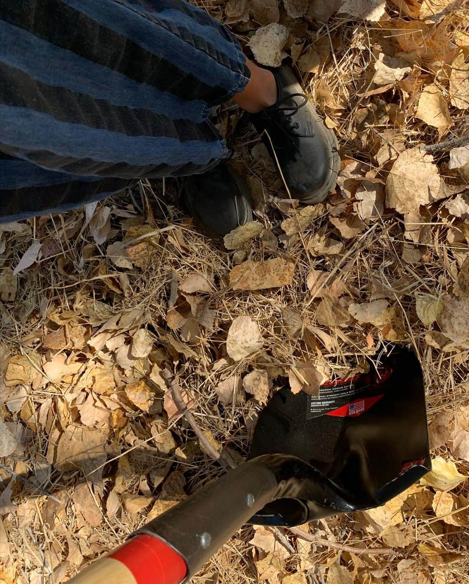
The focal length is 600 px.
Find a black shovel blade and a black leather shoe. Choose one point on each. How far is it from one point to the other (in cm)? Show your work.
Black shovel blade: pixel (348, 441), depth ≈ 89.2 cm
Black leather shoe: pixel (300, 141), depth ≈ 85.1 cm
Offset in the image plane ≈ 44.1 cm
Depth offset = 89.2 - 85.1 = 4.1 cm
Straight-line distance = sqrt(offset in the image plane^2 + depth offset^2) = sqrt(44.1^2 + 4.1^2) = 44.3 cm
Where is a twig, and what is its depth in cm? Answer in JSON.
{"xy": [340, 545], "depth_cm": 91.6}
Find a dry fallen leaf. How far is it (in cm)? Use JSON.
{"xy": [412, 182], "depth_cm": 86.0}
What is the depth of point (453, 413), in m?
0.88
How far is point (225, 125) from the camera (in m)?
0.93
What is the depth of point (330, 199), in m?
0.90
